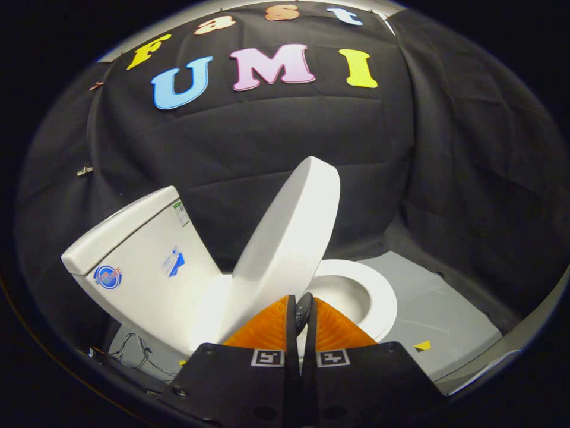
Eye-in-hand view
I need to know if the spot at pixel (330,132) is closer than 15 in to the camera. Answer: no
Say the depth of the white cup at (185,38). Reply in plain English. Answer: I can't spot any white cup.
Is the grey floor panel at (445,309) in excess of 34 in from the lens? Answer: no
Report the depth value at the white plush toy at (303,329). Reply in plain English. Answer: This image doesn't seem to have a white plush toy in it.
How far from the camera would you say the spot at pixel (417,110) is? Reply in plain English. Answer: That's 25.9 in.
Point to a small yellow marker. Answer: (423,345)
